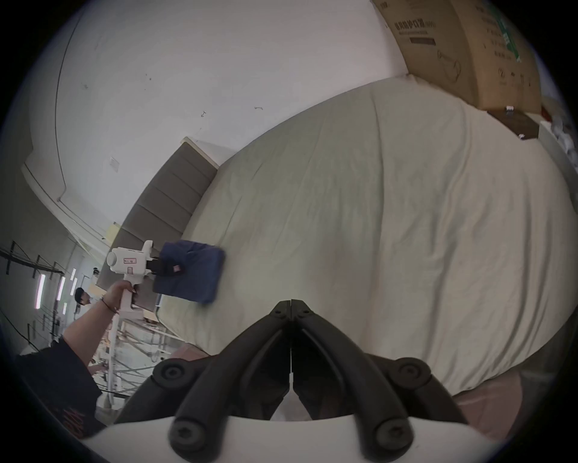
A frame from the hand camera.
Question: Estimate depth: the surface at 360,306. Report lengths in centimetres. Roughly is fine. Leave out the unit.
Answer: 23

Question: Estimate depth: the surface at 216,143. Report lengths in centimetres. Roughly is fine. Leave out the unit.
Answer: 111

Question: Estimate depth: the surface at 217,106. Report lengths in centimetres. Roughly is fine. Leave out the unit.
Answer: 86

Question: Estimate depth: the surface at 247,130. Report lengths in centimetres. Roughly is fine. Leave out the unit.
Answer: 102

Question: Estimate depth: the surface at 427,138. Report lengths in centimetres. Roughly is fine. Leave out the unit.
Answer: 30

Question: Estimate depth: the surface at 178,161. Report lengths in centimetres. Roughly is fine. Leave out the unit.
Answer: 96

